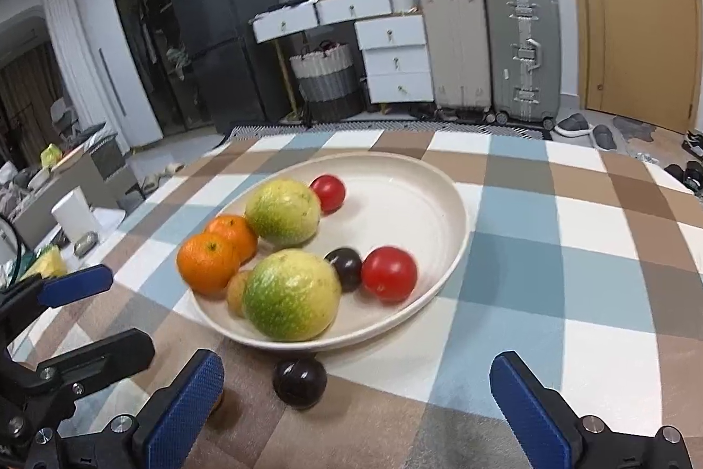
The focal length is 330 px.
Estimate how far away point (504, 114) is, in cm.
135.0
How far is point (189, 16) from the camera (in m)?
1.44
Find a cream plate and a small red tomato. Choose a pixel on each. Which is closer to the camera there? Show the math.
Cream plate: pixel (399, 201), depth ≈ 25.1 cm
Small red tomato: pixel (390, 273), depth ≈ 16.7 cm
Comparison: 16.7 < 25.1
Answer: small red tomato
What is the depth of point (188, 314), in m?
0.21
